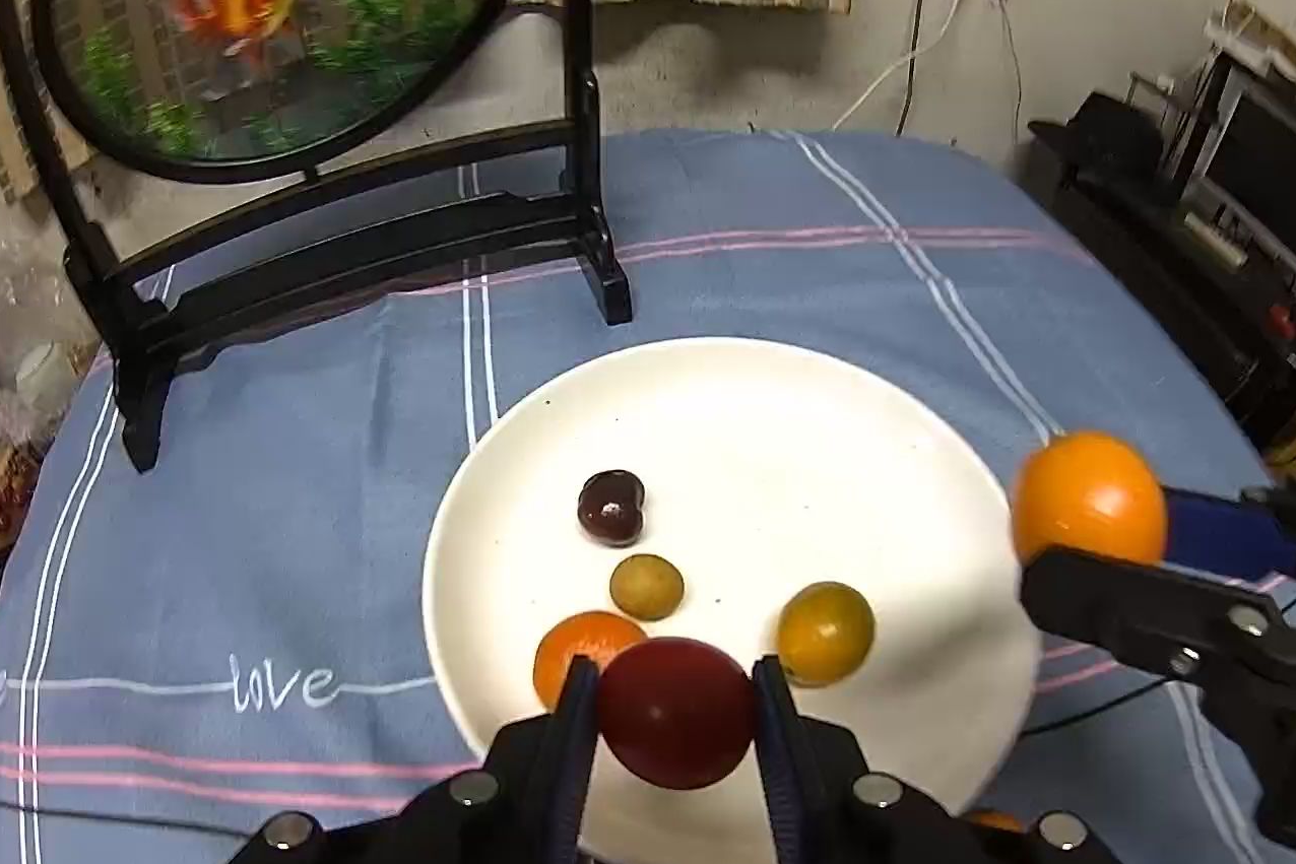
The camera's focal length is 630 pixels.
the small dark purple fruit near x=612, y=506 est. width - 2.7 cm.
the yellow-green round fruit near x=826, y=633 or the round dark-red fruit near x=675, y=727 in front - The round dark-red fruit.
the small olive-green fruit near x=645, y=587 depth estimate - 23.8 cm.
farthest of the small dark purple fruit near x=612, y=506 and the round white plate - The round white plate.
